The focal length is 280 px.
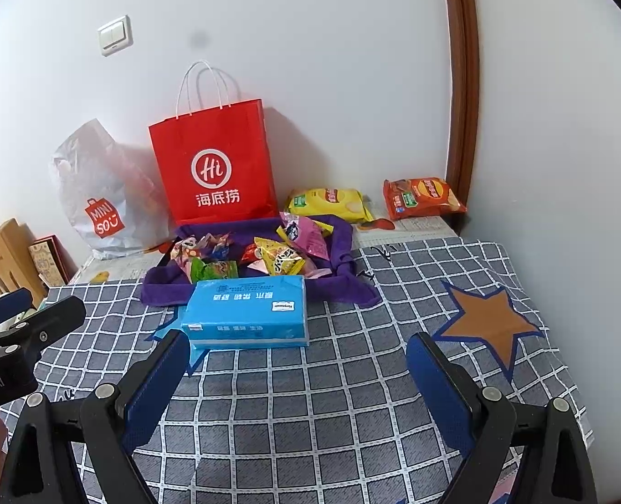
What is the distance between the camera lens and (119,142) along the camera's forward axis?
542 mm

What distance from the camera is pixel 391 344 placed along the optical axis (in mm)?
336

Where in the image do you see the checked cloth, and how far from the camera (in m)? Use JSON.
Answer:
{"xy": [316, 424], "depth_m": 0.252}

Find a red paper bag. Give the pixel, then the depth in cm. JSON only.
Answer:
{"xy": [212, 165], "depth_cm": 51.6}

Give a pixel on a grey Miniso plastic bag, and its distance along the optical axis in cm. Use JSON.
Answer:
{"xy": [96, 192], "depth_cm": 45.1}

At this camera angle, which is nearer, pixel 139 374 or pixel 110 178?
pixel 139 374

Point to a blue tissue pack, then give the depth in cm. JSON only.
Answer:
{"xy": [247, 313], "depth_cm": 32.6}

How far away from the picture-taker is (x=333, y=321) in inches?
15.00

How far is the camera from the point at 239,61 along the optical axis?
48.7cm

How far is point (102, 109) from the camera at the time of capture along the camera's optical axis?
0.484 m

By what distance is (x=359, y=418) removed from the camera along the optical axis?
0.254 metres

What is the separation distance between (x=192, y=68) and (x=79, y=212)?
1.369ft

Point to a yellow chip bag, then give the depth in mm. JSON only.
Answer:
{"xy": [329, 203], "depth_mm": 603}

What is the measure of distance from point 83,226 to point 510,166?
97.0 cm

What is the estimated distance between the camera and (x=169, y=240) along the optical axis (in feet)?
1.976

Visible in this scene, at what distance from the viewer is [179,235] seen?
21.16 inches

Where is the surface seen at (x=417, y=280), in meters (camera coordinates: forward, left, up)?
(0.432, -0.174, -0.046)

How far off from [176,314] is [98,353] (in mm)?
153

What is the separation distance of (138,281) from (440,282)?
1.781 ft

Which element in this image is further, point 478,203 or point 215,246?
point 478,203

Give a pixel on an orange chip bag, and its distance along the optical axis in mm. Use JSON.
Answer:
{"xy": [422, 196], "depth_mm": 614}

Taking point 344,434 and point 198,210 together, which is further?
point 198,210

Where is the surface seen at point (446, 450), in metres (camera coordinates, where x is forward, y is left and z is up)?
(0.205, -0.140, -0.198)
